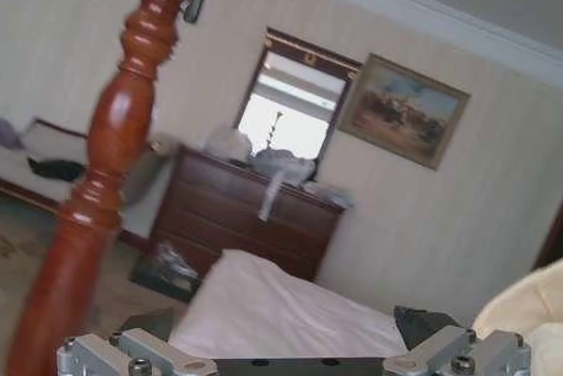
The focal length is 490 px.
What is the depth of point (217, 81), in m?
3.650
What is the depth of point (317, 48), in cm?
354.4
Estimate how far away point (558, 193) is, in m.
3.638
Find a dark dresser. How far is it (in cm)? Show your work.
Pixel: (206, 216)
Edge pixels: (163, 201), (323, 256)
Span in pixels = √((323 − 163)² + (256 − 201)²) = 169 px
True span ≈ 112.9 cm
Distance = focal length × true span / span in pixels = 490 × 112.9 / 169 = 327.3 cm
